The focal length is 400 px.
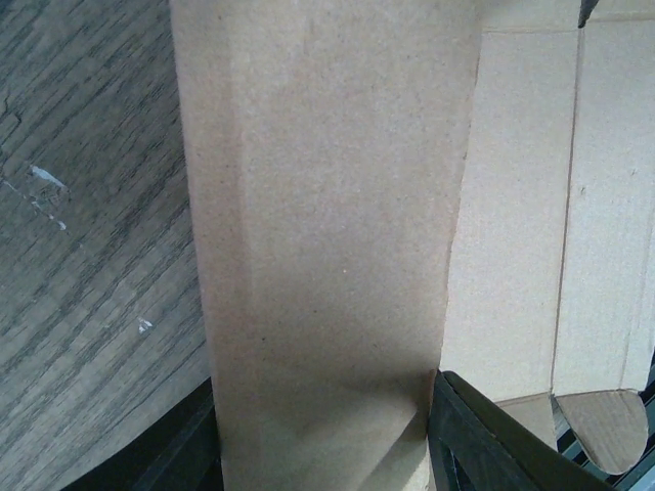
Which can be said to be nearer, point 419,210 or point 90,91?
point 419,210

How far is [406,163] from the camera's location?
6.8cm

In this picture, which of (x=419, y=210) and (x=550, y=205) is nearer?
(x=419, y=210)

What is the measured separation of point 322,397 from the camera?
75 mm

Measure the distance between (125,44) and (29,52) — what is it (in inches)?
1.18

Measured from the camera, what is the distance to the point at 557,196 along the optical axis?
178 millimetres

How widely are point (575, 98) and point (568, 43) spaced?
0.073 ft

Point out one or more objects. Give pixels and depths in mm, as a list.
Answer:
- brown panel (317,205): 65 mm

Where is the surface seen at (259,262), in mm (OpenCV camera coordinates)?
(-12, 2, 64)

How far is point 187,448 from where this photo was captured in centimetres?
6.2

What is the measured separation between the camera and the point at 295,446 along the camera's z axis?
77mm

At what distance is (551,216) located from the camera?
18.0 centimetres

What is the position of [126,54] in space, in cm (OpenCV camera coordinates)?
(-7.0, -6.7, 13.6)

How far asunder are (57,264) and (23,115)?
2.07 inches

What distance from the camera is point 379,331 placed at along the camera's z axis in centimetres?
7.6

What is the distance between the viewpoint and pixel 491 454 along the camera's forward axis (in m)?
0.059

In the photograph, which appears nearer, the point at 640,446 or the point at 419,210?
the point at 419,210

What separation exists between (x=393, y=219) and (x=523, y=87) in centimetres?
12.9
